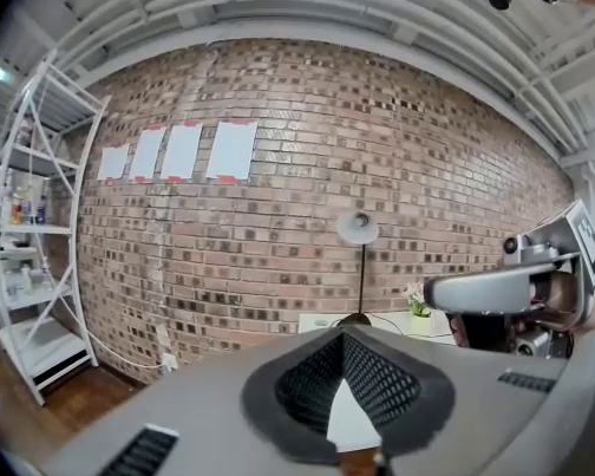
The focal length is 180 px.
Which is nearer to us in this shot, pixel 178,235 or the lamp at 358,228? lamp at 358,228
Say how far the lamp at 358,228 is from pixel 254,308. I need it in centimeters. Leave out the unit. 58.4
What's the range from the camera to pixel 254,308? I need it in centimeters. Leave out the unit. 80.1
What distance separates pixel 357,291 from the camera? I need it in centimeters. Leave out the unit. 77.6
